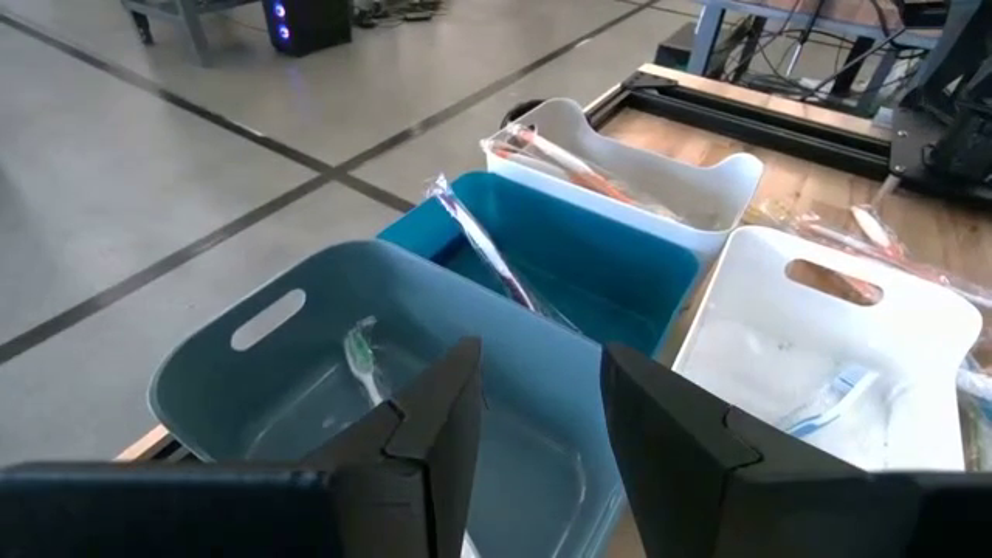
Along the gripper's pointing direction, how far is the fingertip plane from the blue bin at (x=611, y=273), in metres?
Measured along the approach axis, the fingertips are short of the blue bin at (x=611, y=273) by 0.25 m.

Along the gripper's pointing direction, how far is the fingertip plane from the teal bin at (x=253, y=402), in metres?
Measured along the approach axis, the fingertips are short of the teal bin at (x=253, y=402) by 0.14 m.

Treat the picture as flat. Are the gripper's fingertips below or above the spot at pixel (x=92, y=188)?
In the picture, the gripper's fingertips are below the spot at pixel (x=92, y=188).

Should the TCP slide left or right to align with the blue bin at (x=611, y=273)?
To bring the tool in line with the blue bin at (x=611, y=273), nudge it right.

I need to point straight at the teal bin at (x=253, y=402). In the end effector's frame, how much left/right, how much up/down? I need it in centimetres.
In gripper coordinates, pointing the fingers straight at the teal bin at (x=253, y=402) calls for a shift of 15 cm left and 10 cm down.

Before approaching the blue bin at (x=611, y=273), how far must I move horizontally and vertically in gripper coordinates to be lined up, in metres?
To center the blue bin at (x=611, y=273) on the tool axis, the gripper moves 0.07 m right and 0.06 m down.

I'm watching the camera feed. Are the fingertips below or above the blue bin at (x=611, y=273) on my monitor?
In the image, the fingertips are below the blue bin at (x=611, y=273).

